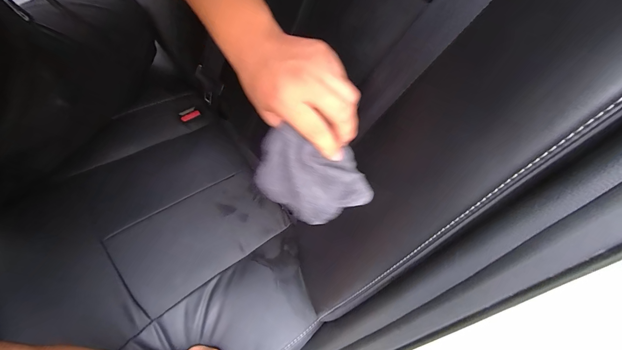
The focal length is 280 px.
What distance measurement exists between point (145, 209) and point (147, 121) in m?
0.19

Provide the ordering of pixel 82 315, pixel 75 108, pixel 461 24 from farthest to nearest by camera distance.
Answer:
pixel 75 108, pixel 82 315, pixel 461 24

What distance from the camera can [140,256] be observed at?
0.48m

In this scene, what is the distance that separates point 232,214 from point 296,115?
13.65 inches

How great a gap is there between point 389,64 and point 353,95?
70 millimetres

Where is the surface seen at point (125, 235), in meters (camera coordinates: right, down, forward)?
(-0.323, 0.106, 0.485)

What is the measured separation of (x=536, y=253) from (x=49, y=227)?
625 millimetres

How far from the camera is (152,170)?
1.933 feet

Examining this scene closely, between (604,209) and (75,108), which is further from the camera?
(75,108)

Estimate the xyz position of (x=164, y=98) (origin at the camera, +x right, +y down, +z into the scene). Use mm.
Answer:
(-327, -171, 621)

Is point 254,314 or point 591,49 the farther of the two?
point 254,314

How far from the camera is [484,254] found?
0.748ft

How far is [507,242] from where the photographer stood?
0.21m

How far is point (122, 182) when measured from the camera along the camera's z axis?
21.54 inches

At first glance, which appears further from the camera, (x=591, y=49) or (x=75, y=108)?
(x=75, y=108)

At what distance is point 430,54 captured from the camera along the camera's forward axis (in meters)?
0.26

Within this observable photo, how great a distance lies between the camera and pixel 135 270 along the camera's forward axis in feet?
1.54

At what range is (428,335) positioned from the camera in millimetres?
264

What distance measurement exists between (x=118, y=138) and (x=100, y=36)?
188mm

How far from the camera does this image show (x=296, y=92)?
25.0cm

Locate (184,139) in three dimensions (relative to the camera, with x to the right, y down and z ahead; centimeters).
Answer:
(-29.1, -8.1, 64.1)

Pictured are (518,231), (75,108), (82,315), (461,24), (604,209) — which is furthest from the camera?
(75,108)

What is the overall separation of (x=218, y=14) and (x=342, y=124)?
0.17 meters
